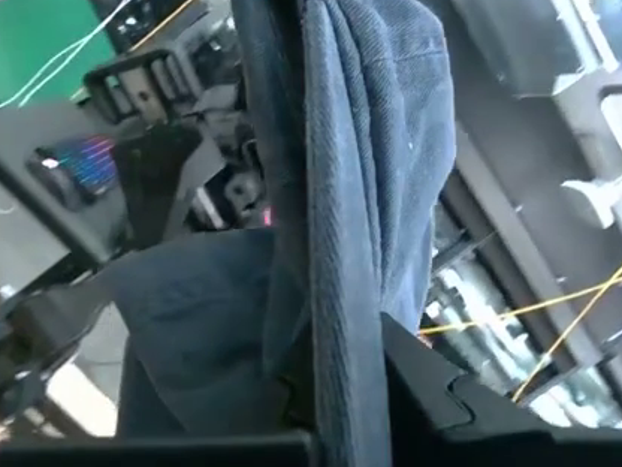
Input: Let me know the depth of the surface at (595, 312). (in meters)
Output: 3.79 m
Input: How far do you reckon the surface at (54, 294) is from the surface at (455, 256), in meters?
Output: 3.58 m
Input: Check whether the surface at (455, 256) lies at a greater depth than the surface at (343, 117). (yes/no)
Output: yes
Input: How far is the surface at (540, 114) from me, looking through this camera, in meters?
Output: 3.67 m
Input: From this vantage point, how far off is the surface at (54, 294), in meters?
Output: 0.59 m
